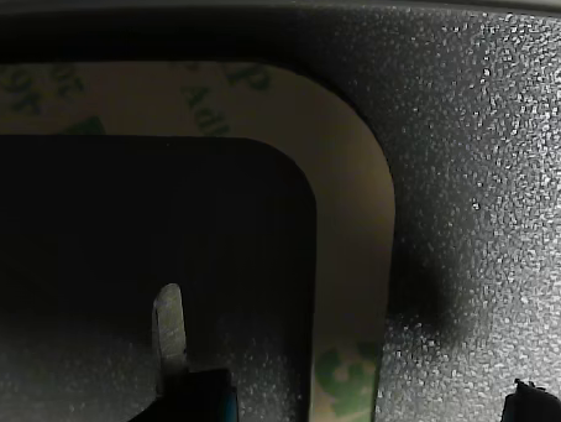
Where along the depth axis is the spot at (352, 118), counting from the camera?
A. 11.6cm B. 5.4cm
A. 11.6cm
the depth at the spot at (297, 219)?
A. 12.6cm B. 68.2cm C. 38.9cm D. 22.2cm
A. 12.6cm
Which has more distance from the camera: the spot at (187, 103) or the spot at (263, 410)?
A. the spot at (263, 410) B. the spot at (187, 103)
A. the spot at (263, 410)
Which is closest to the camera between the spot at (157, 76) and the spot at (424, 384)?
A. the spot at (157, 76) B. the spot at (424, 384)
A. the spot at (157, 76)
